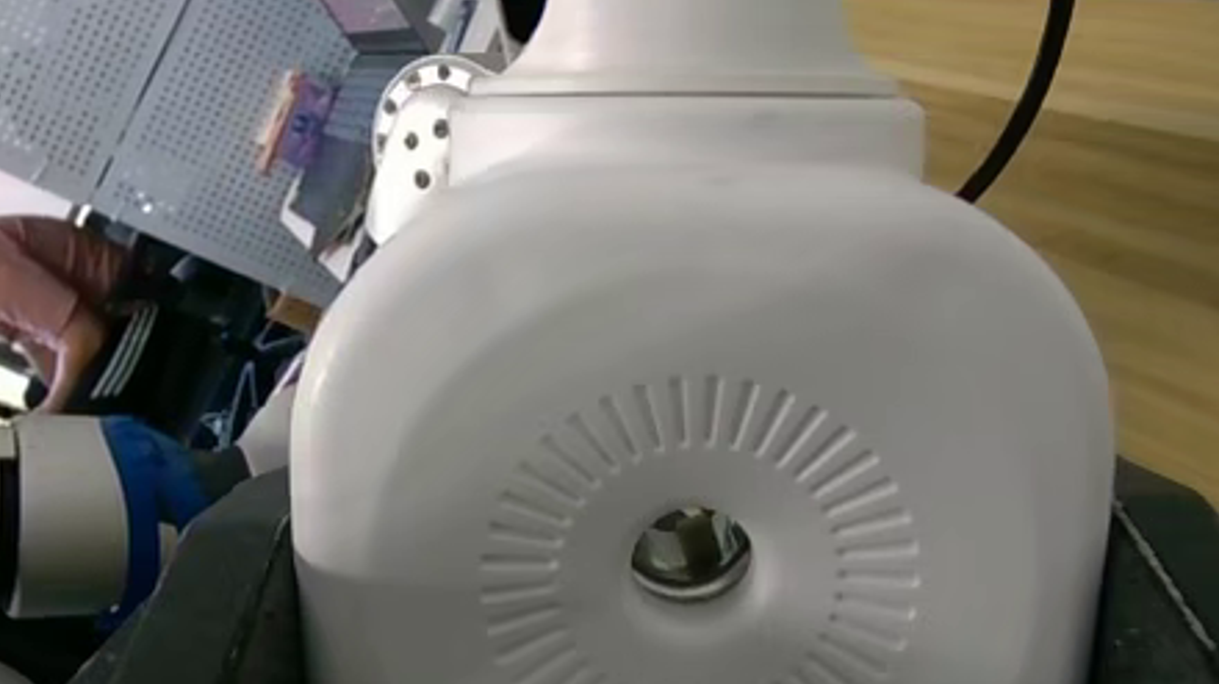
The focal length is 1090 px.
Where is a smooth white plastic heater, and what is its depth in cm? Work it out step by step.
Location: (702, 438)
Edge pixels: (297, 416), (1106, 416)
Size in pixels = 1106 - 297 = 809 px
True size ≈ 5.4 cm
Depth = focal length · true size / size in pixels = 1090 · 5.4 / 809 = 7.3 cm
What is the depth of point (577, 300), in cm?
6.9
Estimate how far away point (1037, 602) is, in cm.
7.2
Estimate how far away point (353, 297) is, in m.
0.07
